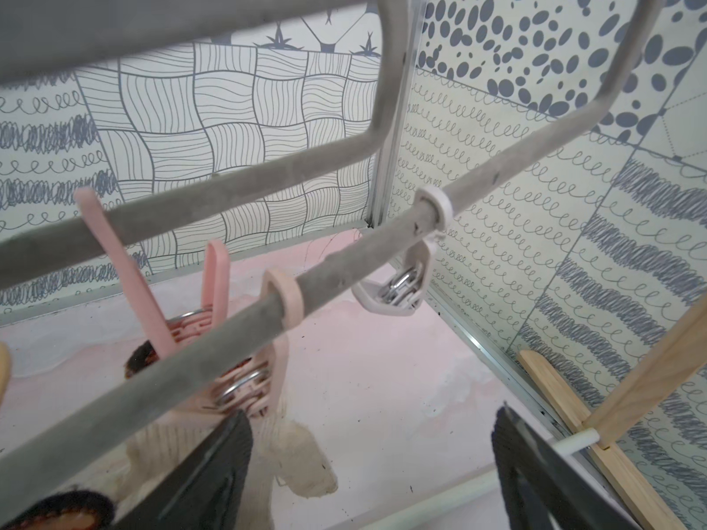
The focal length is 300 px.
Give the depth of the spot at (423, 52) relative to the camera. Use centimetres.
Roughly 43.6 centimetres.
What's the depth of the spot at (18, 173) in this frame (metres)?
Around 0.322 metres.
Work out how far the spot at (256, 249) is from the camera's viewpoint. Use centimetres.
About 50.7 centimetres.
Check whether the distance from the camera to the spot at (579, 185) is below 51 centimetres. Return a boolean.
true
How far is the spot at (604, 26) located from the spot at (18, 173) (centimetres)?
Around 58.4 centimetres.
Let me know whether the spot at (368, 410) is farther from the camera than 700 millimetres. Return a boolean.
false
